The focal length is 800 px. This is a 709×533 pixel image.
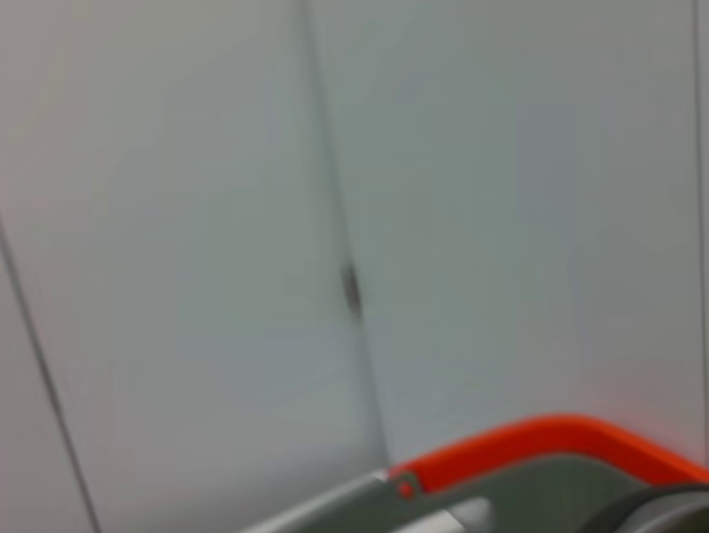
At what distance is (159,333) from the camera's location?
0.762 metres

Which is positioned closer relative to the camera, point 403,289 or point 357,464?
point 403,289

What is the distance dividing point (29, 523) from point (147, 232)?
304mm

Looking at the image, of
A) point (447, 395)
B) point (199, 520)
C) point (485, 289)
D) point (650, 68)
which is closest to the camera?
point (650, 68)

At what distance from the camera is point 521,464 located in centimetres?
52.3

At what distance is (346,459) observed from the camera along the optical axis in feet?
2.844

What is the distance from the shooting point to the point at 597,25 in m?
0.444

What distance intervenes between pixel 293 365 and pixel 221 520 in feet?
0.599

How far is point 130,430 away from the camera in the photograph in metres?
0.781

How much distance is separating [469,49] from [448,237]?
0.498 ft

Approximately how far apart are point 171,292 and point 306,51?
0.256 metres

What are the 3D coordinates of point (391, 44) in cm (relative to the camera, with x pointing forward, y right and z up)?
(62.5, 2.9, 17.3)

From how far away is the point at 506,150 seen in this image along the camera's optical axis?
0.543 meters

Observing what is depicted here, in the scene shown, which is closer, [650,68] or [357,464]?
[650,68]

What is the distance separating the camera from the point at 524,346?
1.931 ft

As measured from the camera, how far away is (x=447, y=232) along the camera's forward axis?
24.89 inches

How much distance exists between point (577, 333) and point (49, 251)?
454 mm

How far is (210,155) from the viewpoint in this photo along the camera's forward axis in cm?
72.9

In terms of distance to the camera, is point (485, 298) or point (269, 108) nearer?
point (485, 298)

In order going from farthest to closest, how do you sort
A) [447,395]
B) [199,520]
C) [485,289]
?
[199,520]
[447,395]
[485,289]

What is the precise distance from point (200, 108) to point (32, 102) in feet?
0.452

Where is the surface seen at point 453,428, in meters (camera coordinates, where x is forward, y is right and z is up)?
(0.729, 0.090, -0.147)

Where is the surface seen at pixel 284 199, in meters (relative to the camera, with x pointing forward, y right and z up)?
(0.761, -0.067, 0.064)
